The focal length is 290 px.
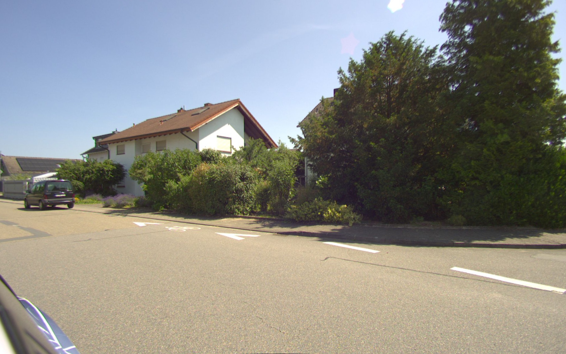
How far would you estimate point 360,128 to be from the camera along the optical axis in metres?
13.0

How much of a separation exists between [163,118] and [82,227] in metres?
22.3

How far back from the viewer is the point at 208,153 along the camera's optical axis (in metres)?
18.7

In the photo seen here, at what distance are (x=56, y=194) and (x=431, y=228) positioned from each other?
66.2 feet

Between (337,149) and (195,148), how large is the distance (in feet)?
46.6

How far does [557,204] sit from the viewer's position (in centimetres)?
832

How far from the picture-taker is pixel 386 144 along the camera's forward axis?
1029 centimetres

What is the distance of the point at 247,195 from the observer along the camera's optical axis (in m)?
13.3

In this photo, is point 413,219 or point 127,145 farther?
point 127,145

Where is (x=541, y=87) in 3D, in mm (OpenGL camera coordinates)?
(7321, 2395, -8204)

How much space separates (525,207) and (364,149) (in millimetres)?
5031

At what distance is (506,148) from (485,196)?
1530 millimetres

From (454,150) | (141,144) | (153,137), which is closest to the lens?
(454,150)

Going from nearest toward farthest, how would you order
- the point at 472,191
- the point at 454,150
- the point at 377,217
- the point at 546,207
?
the point at 546,207 → the point at 472,191 → the point at 454,150 → the point at 377,217

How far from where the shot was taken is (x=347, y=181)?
1309 cm

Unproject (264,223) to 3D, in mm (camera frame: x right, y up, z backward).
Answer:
(-538, -1741, -11040)

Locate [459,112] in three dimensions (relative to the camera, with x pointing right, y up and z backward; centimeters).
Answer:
(557, 190, -907)

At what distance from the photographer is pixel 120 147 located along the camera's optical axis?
1102 inches

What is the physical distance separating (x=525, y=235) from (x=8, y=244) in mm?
13330

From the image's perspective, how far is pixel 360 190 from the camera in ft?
37.6

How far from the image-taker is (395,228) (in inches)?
358

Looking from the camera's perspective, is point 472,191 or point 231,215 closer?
point 472,191

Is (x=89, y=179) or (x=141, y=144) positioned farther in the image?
(x=141, y=144)
